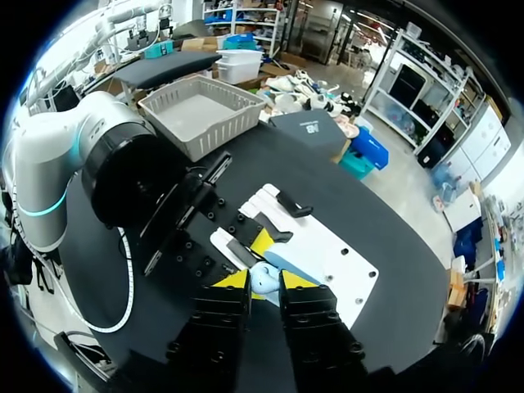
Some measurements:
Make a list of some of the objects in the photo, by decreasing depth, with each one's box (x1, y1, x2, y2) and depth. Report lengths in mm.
- cardboard box: [280, 52, 307, 68], 2029 mm
- cardboard box: [260, 64, 294, 76], 1883 mm
- white plastic storage box: [215, 61, 260, 84], 1225 mm
- teal plastic bin: [339, 149, 374, 180], 1091 mm
- dark gray box: [269, 110, 346, 160], 671 mm
- gray plastic basket: [138, 75, 264, 162], 455 mm

